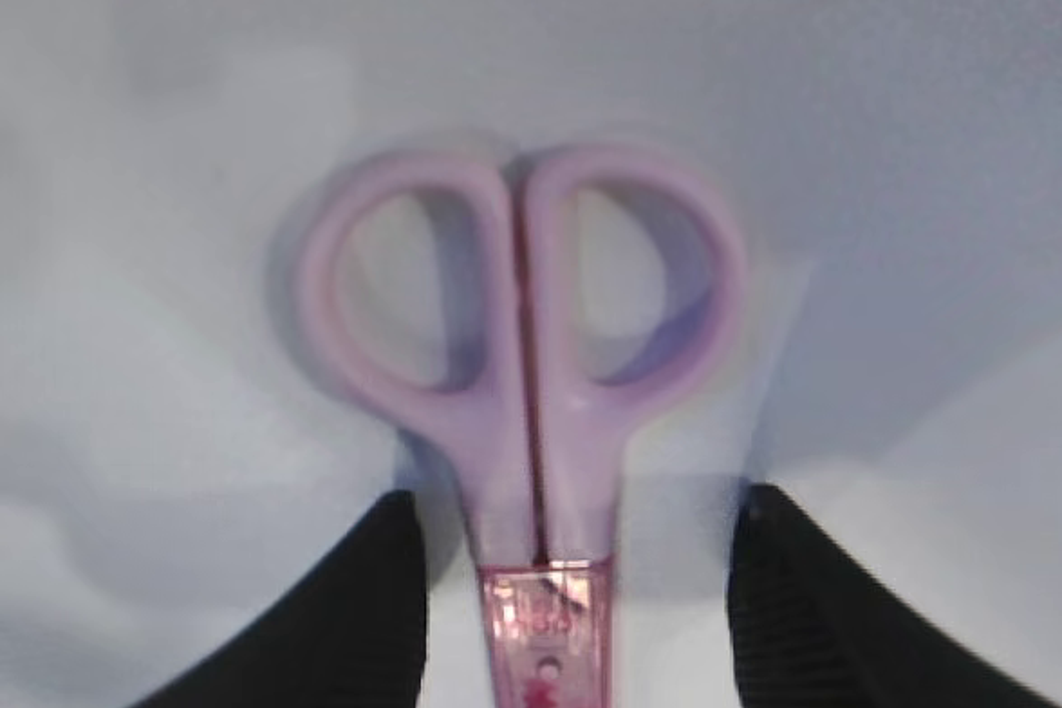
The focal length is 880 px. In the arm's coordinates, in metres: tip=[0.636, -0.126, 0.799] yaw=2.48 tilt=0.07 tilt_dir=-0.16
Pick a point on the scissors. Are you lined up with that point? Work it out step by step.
Scissors: at (537, 389)
Going straight down, the gripper lands at: (573, 513)
Gap right in the image ≈ -0.004 m
Gap up in the image ≈ 0.022 m
Image right, in the arm's axes = (cos(yaw), sin(yaw)) = (cos(2.48), sin(2.48)) = (-0.789, 0.614)
Image up, in the arm's axes = (-sin(yaw), cos(yaw)) = (-0.614, -0.789)
Move = gap right × image right + gap up × image up = -0.004 × (-0.789, 0.614) + 0.022 × (-0.614, -0.789) = (-0.010, -0.020) m
Target = tip + move = (0.636, -0.126) + (-0.010, -0.020) = (0.626, -0.146) m
Length of the move = √((-0.010)² + (-0.020)²) = 0.022 m
Lined up (within 0.02 m)? 0.022 ≥ 0.02, so no
